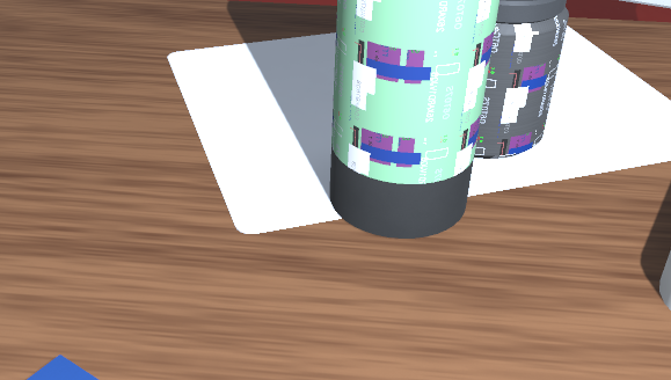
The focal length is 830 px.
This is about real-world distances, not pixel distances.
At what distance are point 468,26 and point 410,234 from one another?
133mm

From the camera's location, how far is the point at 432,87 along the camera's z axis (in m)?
0.447

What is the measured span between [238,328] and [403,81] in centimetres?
15.8

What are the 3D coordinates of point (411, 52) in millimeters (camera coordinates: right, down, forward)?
(40, -71, 435)

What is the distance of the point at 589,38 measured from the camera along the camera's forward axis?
2.474 ft

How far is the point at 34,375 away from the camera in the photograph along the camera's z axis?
366mm

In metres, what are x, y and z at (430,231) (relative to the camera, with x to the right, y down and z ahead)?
(0.057, 0.025, 0.506)

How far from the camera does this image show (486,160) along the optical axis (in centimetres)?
58.0

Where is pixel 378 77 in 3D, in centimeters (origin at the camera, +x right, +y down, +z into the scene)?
(2.3, -6.1, 44.8)

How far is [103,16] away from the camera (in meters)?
0.762

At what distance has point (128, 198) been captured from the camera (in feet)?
1.734

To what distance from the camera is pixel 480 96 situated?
474 millimetres

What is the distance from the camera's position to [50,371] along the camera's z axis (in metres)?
0.369

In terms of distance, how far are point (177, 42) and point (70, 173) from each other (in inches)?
8.37

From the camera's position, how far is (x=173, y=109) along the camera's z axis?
24.61 inches
